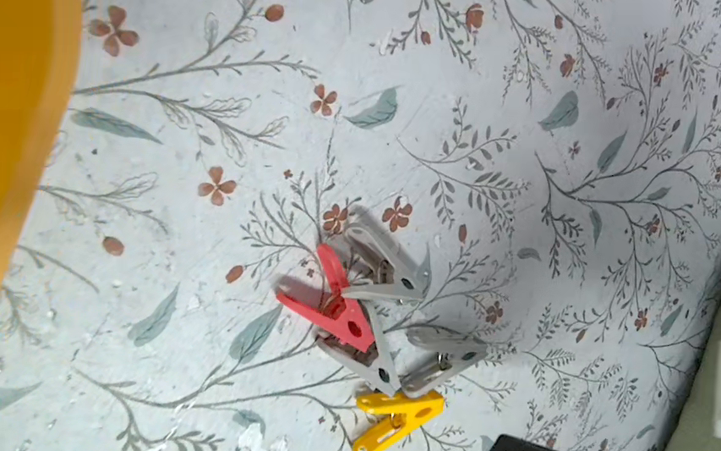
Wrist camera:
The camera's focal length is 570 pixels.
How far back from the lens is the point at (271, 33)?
214 millimetres.
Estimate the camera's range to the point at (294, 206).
242 millimetres.
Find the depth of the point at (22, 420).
202 millimetres.
